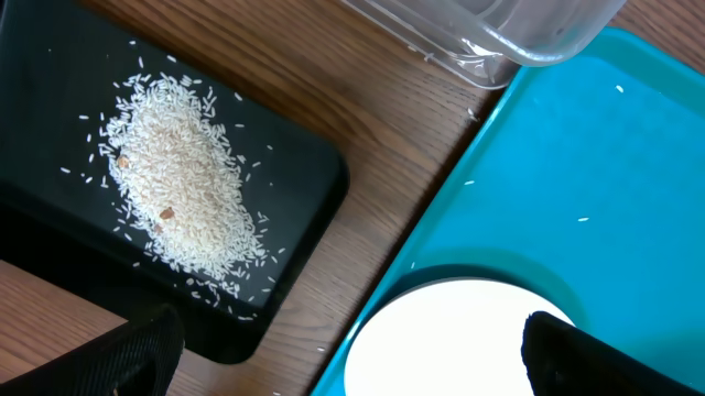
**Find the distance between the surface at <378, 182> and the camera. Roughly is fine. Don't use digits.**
two hundred sixty-one millimetres

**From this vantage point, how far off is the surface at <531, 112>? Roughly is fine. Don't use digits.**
two hundred thirty-nine millimetres

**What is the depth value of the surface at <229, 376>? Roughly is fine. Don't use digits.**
three hundred twenty millimetres

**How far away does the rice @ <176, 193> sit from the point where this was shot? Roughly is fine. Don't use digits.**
two hundred sixty-eight millimetres

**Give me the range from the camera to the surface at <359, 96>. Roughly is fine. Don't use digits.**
two hundred forty-four millimetres

